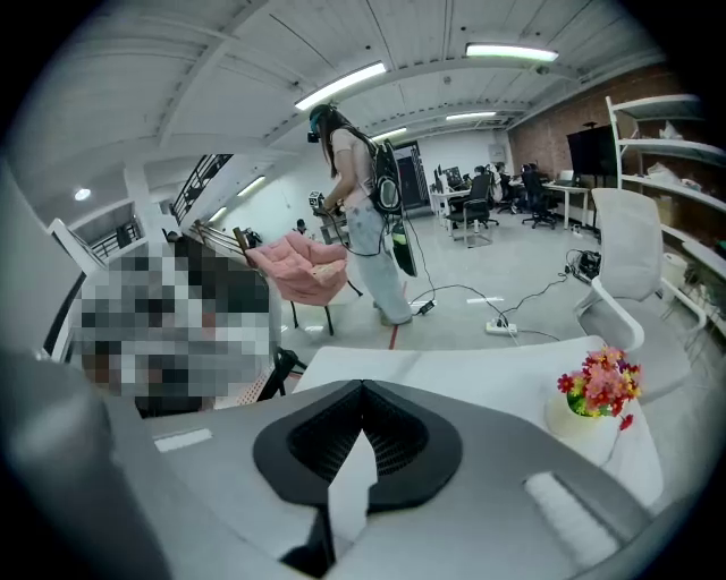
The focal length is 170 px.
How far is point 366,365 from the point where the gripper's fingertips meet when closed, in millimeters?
447

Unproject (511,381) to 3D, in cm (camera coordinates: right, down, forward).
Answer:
(36.8, 21.3, 32.3)

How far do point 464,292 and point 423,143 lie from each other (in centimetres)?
538.1

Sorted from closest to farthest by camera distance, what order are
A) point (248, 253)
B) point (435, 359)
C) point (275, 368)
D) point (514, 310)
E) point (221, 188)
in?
point (435, 359) < point (275, 368) < point (514, 310) < point (248, 253) < point (221, 188)

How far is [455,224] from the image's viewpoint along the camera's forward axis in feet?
10.27

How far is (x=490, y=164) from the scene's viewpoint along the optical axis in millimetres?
2182

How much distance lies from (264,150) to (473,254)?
13.543 ft

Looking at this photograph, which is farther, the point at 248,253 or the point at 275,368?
the point at 248,253

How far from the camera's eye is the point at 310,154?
133.89 inches

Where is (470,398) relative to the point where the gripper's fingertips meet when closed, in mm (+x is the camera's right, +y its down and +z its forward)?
(262, 192, 229)

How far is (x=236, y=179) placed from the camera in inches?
139.61

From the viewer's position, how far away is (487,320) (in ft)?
3.40

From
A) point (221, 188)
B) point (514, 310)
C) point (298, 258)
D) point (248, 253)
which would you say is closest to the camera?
point (514, 310)

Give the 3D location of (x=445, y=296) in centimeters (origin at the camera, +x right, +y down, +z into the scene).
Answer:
(71.3, 0.3, 141.8)

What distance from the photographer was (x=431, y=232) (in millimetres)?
3262

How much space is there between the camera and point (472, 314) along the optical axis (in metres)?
1.13

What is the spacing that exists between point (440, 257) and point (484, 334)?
4.636ft

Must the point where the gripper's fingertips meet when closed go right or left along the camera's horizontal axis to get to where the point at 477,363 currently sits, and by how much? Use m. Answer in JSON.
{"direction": "right", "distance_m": 0.319}

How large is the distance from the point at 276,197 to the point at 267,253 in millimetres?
4077

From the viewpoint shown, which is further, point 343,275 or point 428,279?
point 428,279

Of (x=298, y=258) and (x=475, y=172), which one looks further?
(x=475, y=172)

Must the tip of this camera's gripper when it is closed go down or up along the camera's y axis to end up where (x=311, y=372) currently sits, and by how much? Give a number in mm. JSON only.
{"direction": "down", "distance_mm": 211}

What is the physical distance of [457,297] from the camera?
1350mm

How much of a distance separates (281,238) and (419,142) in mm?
5352

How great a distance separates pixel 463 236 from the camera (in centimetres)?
258.3

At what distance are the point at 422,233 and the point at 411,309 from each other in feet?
8.58

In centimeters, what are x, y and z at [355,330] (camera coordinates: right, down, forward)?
(-6.5, 28.2, 138.7)
